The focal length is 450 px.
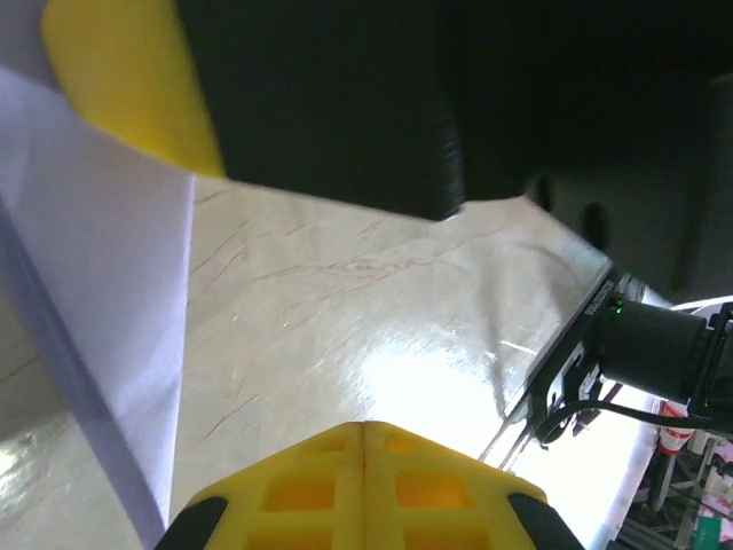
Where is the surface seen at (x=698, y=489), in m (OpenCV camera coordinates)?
(2.126, 1.341, 2.801)

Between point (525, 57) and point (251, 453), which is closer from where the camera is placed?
point (525, 57)

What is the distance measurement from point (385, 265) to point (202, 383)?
7.1cm

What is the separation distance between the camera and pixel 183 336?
10.8cm

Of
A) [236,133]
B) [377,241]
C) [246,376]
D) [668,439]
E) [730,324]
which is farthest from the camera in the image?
[668,439]

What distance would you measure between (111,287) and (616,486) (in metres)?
0.723

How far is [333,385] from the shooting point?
15.1 cm

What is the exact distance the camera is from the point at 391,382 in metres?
0.175

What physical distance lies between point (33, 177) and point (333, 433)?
0.235ft

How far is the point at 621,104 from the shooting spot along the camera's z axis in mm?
47

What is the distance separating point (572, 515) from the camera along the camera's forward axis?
45.9 cm

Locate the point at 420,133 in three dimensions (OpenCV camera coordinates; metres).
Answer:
(0.008, -0.018, 0.058)

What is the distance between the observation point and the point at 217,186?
106 millimetres

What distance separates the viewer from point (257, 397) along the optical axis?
12.8 centimetres

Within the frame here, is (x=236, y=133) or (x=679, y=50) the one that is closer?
(x=679, y=50)

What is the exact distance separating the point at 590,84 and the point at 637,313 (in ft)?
1.067

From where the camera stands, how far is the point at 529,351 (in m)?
0.271
